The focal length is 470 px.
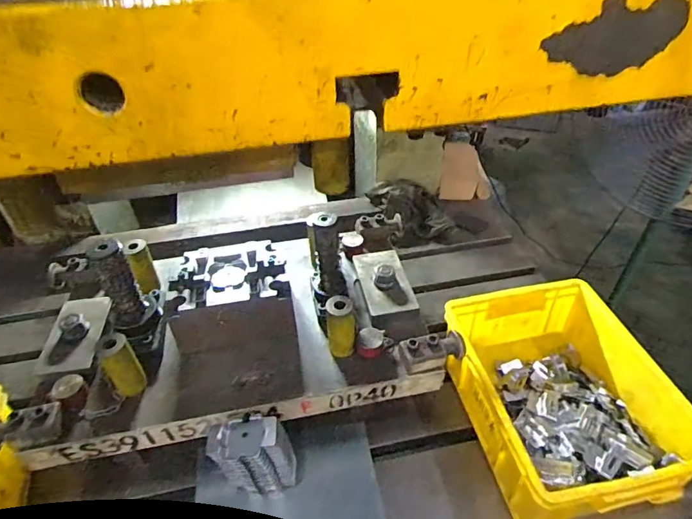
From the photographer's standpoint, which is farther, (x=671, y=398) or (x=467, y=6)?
(x=671, y=398)

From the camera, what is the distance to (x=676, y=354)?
2.376 m

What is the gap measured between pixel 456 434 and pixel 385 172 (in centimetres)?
63.7

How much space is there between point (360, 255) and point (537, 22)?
599 mm

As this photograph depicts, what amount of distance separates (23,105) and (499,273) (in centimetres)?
93.1

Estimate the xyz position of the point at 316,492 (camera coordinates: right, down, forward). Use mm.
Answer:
(-43, 341, 684)

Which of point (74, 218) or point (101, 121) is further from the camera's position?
point (74, 218)

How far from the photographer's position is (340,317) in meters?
0.658

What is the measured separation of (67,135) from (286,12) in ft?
0.473

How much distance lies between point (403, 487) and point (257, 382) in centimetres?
26.4

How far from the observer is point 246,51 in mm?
262

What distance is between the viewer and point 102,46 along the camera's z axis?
0.797ft

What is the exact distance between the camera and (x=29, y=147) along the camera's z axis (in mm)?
270

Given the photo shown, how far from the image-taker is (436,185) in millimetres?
1211

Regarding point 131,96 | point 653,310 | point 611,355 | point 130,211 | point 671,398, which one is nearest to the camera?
point 131,96

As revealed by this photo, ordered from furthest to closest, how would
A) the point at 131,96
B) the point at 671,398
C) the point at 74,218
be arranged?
the point at 74,218 > the point at 671,398 > the point at 131,96

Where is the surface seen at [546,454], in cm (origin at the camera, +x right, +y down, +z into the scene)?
(28.0, 27.1, 64.7)

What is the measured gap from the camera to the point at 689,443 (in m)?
0.631

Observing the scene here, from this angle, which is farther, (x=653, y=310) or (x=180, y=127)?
(x=653, y=310)

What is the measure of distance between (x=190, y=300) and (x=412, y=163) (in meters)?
0.680

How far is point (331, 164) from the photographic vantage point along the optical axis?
50.5cm

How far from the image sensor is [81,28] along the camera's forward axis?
235 mm

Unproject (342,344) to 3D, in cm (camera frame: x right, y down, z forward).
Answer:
(-0.5, 12.5, 68.8)
